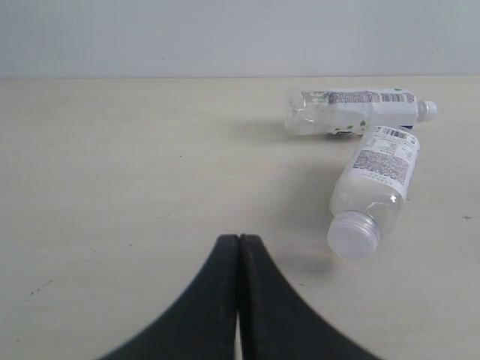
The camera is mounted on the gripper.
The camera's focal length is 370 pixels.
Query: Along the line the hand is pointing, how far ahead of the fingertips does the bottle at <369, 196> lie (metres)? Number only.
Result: 0.196
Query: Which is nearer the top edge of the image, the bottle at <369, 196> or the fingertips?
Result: the bottle at <369, 196>
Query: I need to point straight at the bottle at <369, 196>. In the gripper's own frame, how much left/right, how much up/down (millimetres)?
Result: 114 to the right, 71 down
